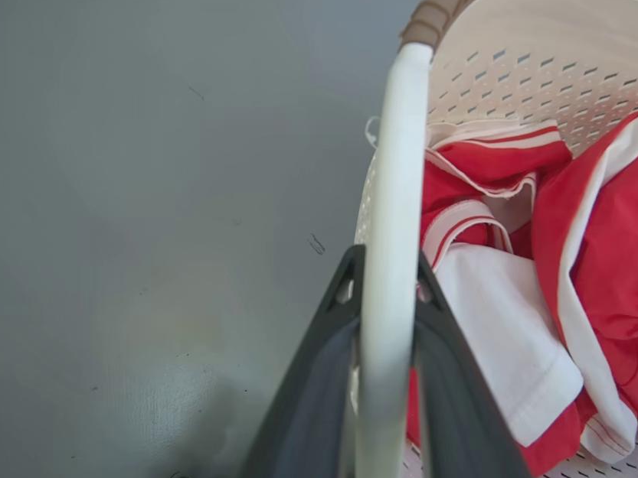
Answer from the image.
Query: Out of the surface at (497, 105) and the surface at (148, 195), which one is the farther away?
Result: the surface at (148, 195)
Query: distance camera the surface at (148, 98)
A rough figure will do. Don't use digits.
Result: twenty-four centimetres
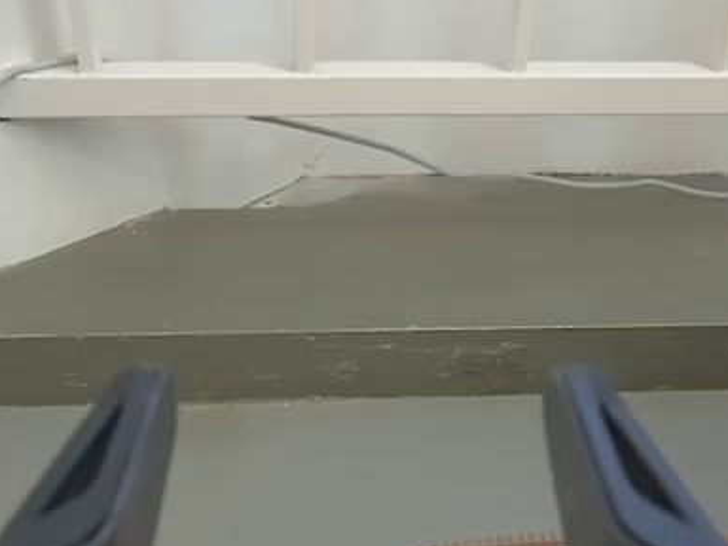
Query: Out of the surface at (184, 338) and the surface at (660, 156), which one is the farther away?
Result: the surface at (660, 156)
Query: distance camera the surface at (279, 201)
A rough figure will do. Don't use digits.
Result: one hundred three centimetres
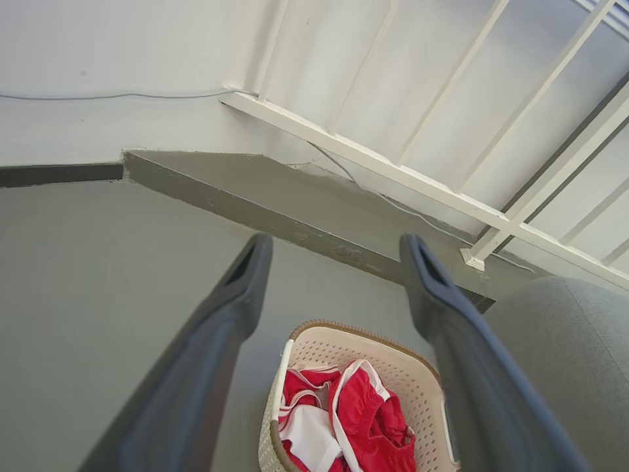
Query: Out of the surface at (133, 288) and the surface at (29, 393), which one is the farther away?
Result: the surface at (133, 288)
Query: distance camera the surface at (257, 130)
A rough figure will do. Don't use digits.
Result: eighty-eight centimetres
